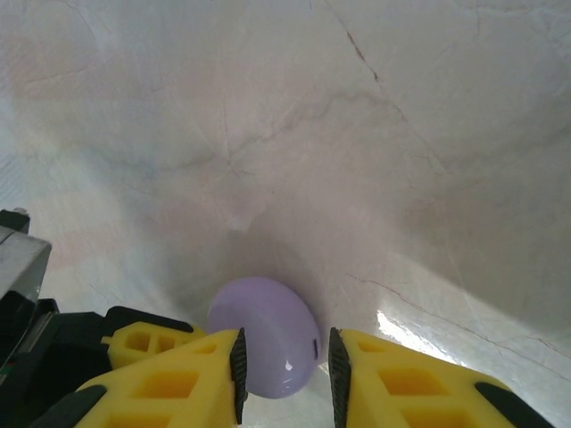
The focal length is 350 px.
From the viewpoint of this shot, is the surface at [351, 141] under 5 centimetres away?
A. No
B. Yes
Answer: A
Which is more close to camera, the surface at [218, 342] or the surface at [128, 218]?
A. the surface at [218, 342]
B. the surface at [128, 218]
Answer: A
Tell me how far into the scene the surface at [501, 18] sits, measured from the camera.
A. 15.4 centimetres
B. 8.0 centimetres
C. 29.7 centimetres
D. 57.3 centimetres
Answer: B
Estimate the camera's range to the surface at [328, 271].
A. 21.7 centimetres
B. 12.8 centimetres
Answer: B
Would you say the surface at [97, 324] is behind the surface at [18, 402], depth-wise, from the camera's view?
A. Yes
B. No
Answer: A
